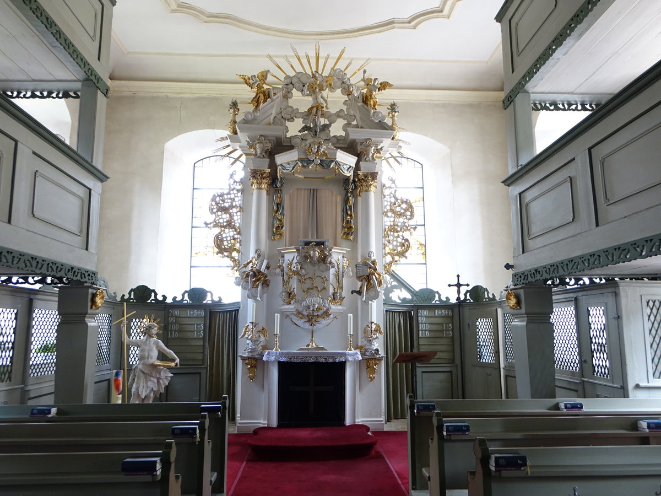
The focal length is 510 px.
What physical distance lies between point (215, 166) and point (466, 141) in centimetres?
579

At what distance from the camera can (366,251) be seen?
820cm

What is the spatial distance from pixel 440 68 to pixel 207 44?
4930 mm

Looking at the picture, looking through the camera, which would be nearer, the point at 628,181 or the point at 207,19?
the point at 628,181

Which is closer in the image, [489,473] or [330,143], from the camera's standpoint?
[489,473]

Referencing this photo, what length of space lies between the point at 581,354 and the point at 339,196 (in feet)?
14.1

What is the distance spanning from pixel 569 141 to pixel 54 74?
18.0 feet

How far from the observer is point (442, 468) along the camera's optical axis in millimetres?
3783

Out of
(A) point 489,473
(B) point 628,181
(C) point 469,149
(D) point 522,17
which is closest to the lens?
(A) point 489,473

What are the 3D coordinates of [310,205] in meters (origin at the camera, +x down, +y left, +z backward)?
(-0.71, 0.33, -8.49)

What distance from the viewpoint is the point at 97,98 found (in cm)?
581

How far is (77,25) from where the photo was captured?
541 cm

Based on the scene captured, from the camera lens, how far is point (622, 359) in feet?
19.1

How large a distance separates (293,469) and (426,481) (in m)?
1.68

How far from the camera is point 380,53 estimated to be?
35.2 feet

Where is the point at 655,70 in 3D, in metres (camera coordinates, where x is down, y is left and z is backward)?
(-1.16, -2.13, -3.34)

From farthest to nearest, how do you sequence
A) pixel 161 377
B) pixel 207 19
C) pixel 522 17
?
pixel 207 19
pixel 161 377
pixel 522 17

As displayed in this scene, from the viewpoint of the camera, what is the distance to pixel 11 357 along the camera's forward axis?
6238 millimetres

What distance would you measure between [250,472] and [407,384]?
4414 millimetres

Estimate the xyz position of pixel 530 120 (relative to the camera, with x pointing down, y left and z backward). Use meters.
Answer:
(-1.44, -2.25, -5.76)

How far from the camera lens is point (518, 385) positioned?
572 centimetres

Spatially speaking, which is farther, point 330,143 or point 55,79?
point 330,143

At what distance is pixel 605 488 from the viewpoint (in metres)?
2.86
